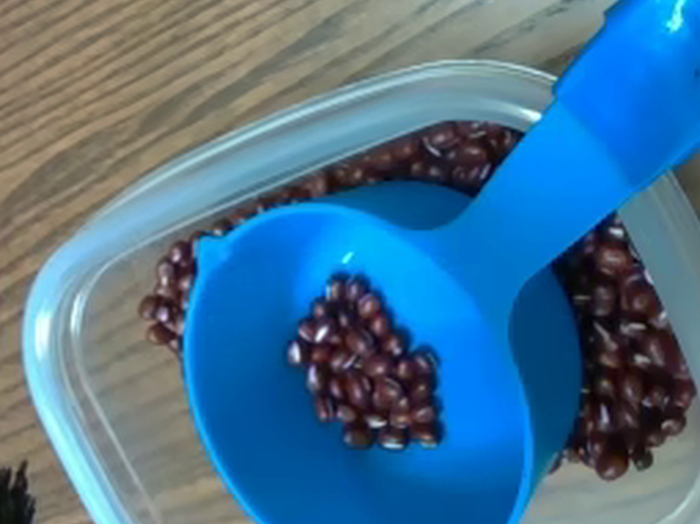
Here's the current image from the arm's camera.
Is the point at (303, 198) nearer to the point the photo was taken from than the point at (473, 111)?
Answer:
No
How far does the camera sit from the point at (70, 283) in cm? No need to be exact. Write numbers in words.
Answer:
Twenty-one centimetres
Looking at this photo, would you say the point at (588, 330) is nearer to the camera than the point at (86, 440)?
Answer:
Yes
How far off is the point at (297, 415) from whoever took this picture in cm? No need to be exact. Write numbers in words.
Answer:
Twenty-three centimetres
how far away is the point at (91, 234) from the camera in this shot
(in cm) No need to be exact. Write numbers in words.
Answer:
Twenty centimetres
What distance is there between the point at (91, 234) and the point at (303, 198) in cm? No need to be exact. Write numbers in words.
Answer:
Five centimetres
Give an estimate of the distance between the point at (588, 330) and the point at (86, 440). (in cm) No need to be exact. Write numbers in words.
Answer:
Twelve centimetres
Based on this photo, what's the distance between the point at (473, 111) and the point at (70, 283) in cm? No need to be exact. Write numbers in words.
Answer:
Ten centimetres
